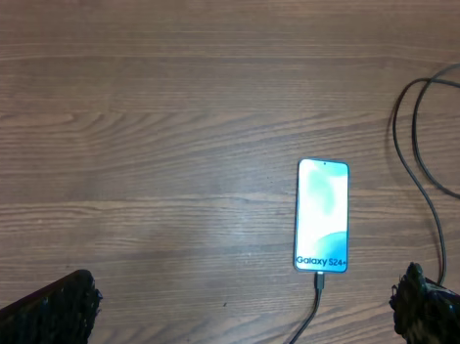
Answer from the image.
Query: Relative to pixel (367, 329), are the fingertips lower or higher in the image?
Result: higher
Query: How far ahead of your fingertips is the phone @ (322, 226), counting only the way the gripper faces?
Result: 30.1 cm
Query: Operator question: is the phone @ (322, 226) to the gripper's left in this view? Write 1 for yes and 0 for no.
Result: 0
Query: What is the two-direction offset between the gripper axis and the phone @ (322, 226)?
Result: right by 9.9 cm, down by 18.8 cm
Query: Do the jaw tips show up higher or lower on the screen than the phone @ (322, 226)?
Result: lower
